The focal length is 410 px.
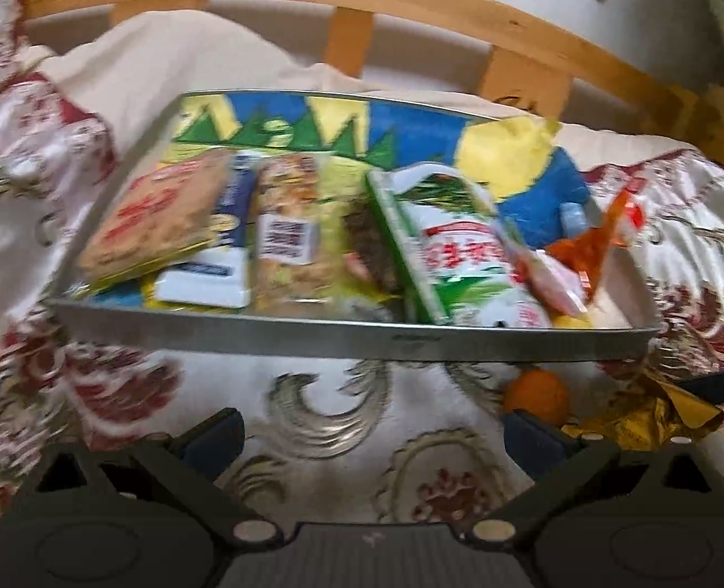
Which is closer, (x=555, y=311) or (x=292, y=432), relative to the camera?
(x=292, y=432)

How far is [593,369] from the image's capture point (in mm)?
219

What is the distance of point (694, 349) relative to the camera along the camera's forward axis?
0.216 meters

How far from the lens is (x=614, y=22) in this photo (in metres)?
0.410

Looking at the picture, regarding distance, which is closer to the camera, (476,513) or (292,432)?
(476,513)

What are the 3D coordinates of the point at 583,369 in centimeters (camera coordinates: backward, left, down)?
(-21.8, -13.4, 4.5)

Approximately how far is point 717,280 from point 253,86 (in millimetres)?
475

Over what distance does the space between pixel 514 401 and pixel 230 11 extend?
18.11 inches

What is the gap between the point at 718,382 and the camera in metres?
0.146

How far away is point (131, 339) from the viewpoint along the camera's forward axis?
177mm

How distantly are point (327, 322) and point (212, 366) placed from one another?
0.197ft

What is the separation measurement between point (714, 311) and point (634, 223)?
0.114 meters

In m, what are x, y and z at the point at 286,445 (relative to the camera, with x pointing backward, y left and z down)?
(-0.164, 0.033, 0.065)

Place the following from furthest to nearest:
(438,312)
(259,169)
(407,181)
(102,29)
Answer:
(102,29) → (407,181) → (259,169) → (438,312)

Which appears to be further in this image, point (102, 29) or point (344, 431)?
point (102, 29)

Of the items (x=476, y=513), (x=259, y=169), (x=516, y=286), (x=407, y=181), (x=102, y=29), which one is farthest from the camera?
(x=102, y=29)

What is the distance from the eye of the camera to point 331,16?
37.3cm

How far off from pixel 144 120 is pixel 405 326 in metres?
0.296

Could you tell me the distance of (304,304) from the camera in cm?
19.0

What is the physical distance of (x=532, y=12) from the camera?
415mm

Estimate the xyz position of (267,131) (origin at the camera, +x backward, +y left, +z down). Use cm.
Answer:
(-33.2, 8.4, -14.3)

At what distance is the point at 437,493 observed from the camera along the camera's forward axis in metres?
0.156

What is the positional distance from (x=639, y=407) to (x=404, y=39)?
17.21 inches
